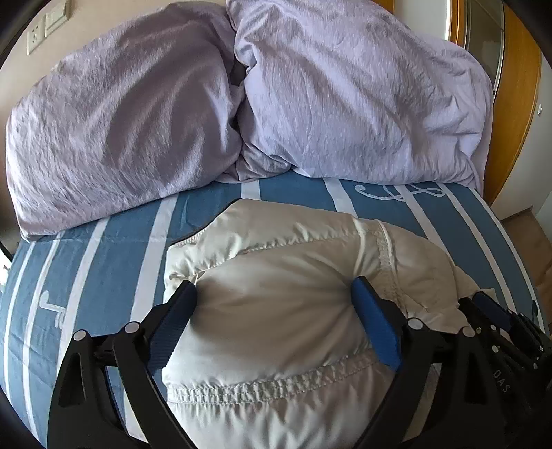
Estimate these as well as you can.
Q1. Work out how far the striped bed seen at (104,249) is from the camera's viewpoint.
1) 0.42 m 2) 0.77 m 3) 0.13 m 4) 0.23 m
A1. 4)

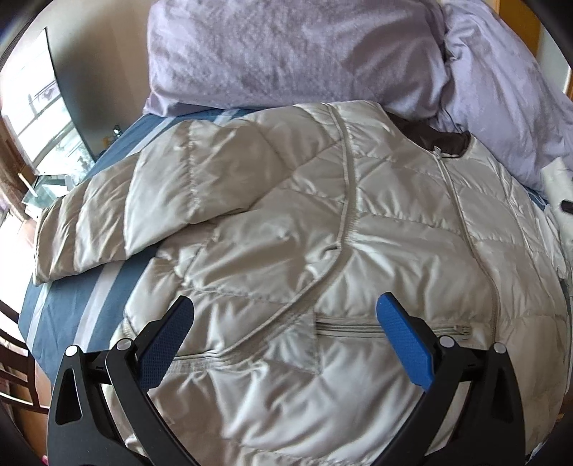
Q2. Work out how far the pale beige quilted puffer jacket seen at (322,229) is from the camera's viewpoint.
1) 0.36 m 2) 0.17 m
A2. 2)

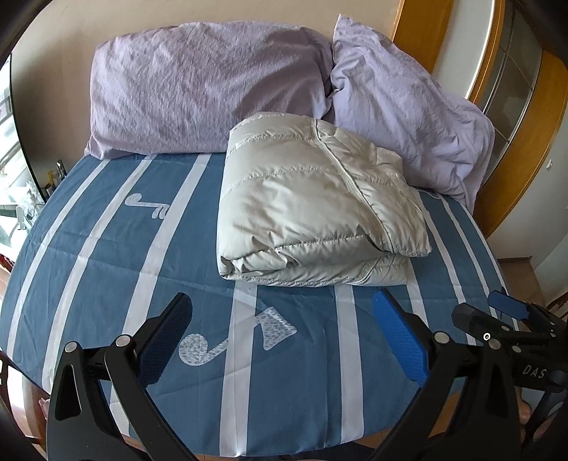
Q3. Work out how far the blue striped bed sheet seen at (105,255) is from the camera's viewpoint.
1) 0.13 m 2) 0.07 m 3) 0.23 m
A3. 3)

